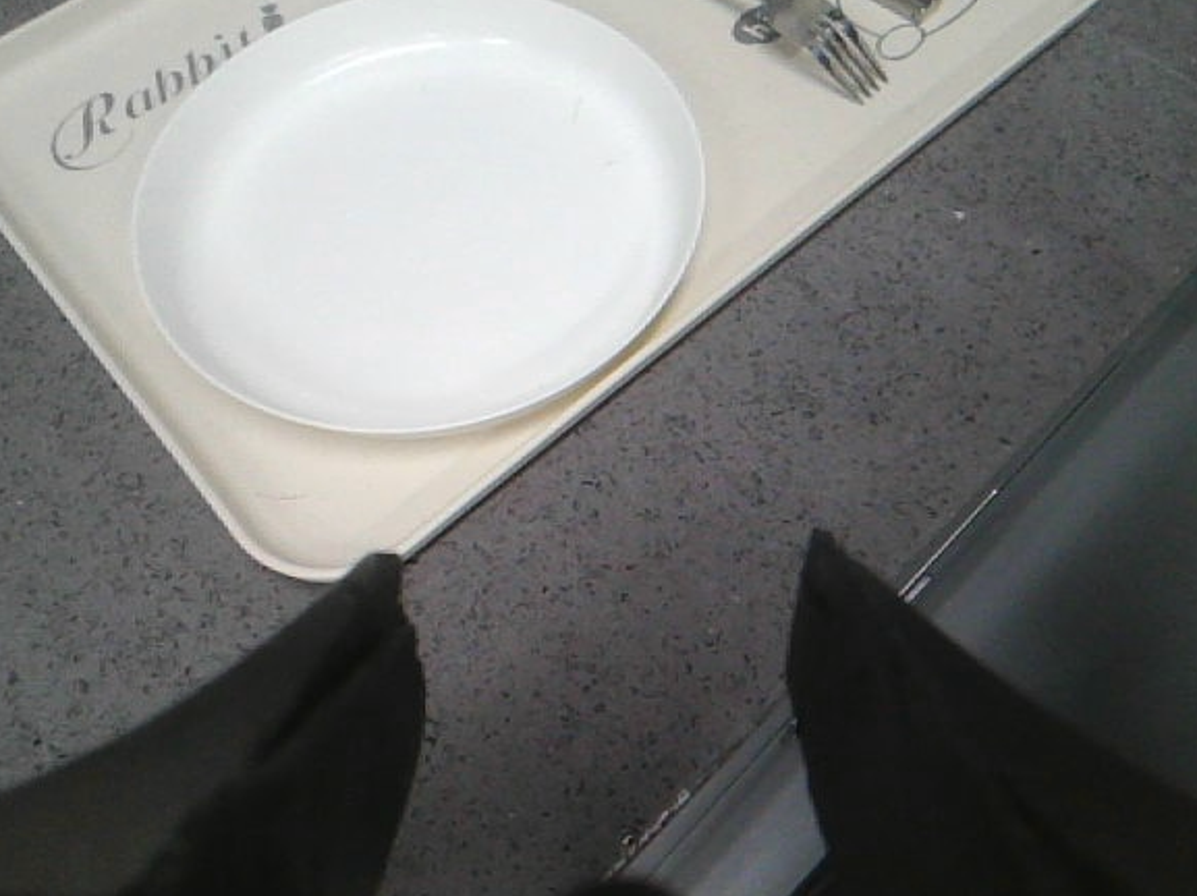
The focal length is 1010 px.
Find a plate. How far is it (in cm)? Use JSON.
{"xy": [420, 210], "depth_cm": 34.8}
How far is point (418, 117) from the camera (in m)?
0.370
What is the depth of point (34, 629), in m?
0.285
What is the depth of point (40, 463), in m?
0.311
